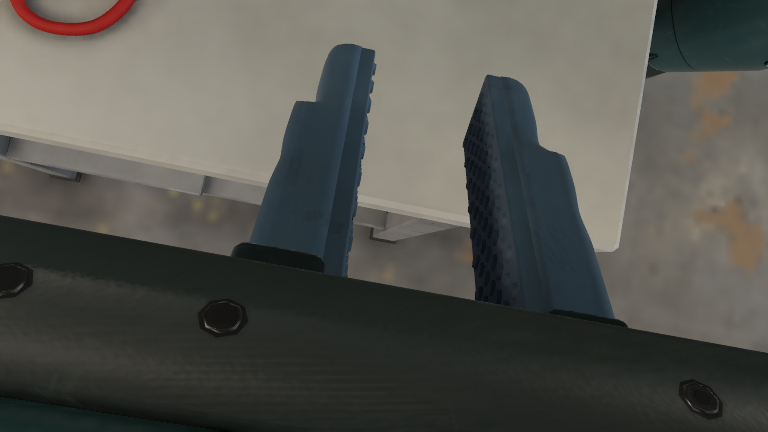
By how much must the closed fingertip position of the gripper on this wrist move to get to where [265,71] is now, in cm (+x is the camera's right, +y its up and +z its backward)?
(-6.8, 4.2, -15.3)

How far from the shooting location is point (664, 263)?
115.6 centimetres

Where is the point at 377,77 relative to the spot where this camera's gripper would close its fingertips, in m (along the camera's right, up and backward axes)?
(-0.012, 0.041, -0.159)

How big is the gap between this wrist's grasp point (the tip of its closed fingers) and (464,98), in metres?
0.168

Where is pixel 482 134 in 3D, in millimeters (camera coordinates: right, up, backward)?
(22, 18, -134)

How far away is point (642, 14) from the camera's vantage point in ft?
1.065

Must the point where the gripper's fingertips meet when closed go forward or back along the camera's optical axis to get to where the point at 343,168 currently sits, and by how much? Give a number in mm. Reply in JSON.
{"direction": "back", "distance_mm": 45}

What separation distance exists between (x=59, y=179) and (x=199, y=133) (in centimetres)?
89.4

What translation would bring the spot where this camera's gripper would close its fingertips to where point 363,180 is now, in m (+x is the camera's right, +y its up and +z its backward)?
(-0.019, -0.011, -0.155)

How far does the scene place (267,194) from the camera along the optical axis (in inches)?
3.75

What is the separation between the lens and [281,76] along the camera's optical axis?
0.304 m

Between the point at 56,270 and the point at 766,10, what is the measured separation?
23.01 inches

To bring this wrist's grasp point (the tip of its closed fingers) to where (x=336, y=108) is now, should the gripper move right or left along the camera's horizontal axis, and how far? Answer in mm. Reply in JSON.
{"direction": "left", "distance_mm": 18}

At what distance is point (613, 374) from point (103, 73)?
29.3 cm

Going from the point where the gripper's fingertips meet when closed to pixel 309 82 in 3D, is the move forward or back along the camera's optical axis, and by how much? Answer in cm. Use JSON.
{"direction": "forward", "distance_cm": 15.5}

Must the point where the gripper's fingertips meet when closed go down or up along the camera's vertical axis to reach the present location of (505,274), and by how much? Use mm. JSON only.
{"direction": "down", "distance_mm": 38}

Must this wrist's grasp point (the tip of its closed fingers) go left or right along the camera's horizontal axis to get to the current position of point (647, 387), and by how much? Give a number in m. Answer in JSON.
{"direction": "right", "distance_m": 0.019}

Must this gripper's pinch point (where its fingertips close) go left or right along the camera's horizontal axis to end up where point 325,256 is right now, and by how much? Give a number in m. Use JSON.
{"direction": "left", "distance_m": 0.018}

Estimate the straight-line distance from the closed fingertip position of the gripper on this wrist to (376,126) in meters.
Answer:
0.158

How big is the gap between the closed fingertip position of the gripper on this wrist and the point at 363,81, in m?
0.025
